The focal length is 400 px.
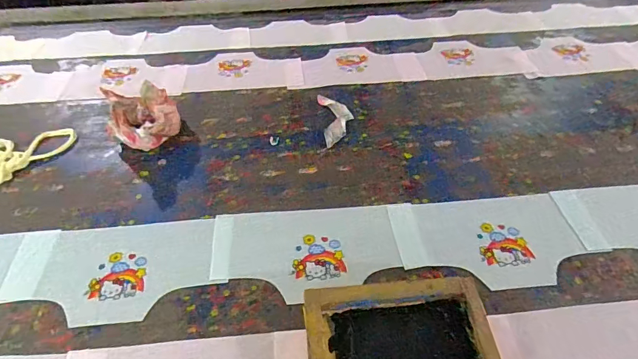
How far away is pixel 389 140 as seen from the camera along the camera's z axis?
2.557 ft

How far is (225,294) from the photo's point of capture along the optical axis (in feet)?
1.834

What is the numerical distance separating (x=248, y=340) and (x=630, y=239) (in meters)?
0.595

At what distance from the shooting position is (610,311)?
509 millimetres

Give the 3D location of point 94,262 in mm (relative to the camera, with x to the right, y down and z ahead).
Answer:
(-336, 125, 592)

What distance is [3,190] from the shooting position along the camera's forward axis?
0.694 m

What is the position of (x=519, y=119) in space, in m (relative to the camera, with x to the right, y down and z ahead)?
(0.410, -0.122, 0.818)

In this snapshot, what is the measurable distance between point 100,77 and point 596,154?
107.1 cm

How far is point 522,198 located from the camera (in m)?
0.660

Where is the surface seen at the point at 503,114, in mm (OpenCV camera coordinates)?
(382, -133, 827)

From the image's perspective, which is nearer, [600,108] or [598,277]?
[598,277]

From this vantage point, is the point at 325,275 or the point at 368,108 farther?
the point at 368,108

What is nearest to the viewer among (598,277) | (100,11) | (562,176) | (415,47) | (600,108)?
(598,277)

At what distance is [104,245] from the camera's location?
24.21 inches

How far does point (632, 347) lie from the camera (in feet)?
1.603

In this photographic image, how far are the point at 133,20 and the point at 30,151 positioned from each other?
0.535 metres

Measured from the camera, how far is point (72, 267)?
0.586 metres

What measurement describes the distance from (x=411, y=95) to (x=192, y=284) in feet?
1.953

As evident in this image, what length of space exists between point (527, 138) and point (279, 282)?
0.562 meters

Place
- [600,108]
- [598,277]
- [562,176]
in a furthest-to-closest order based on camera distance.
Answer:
[600,108], [562,176], [598,277]

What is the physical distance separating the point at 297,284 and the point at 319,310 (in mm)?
79

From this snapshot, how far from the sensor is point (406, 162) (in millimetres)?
736

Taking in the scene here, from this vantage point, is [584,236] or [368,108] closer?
[584,236]
